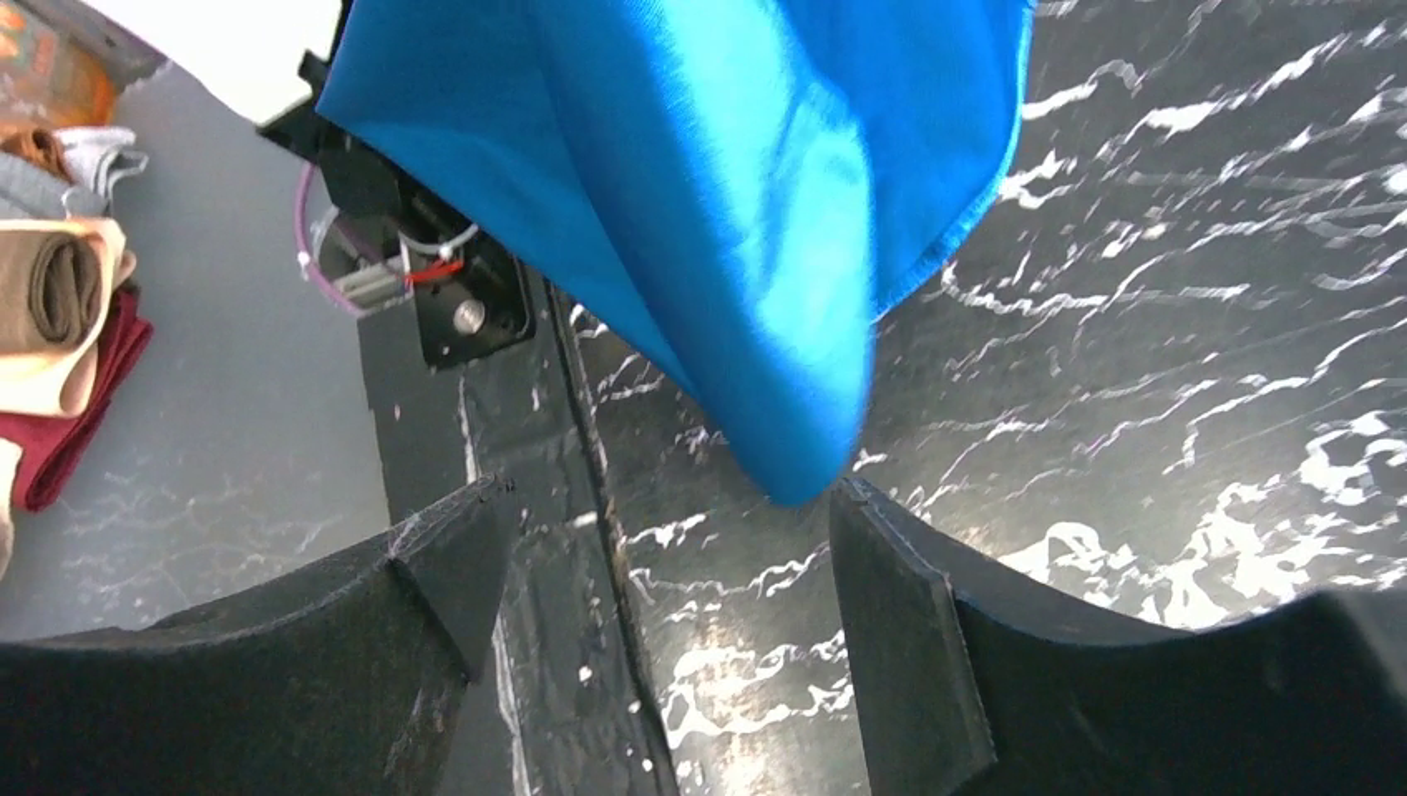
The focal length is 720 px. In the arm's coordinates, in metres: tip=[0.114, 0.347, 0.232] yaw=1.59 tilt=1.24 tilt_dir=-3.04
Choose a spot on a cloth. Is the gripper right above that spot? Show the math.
Cloth: at (730, 158)
Spot straight below the gripper: (787, 591)
Offset right in the image ≈ 0.016 m, after correcting for the viewing angle (in raw pixels, the point is left of the landing spot)
Offset up in the image ≈ 0.076 m
Image right, in the arm's axes = (cos(yaw), sin(yaw)) = (cos(1.59), sin(1.59)) = (-0.019, 1.000)
Image up, in the arm's axes = (-sin(yaw), cos(yaw)) = (-1.000, -0.019)
Move = offset right × image right + offset up × image up = 0.016 × (-0.019, 1.000) + 0.076 × (-1.000, -0.019) = (-0.076, 0.015) m
New position = tip + move = (0.114, 0.347) + (-0.076, 0.015) = (0.038, 0.362) m
Distance to move = √((-0.076)² + 0.015²) = 0.077 m
Lined up (within 0.02 m)? 0.077 ≥ 0.02, so no
